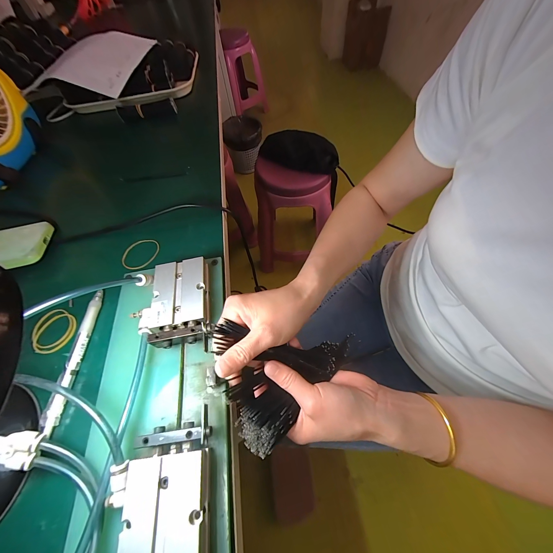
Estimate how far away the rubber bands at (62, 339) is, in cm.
27.2
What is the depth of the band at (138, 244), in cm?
31.7
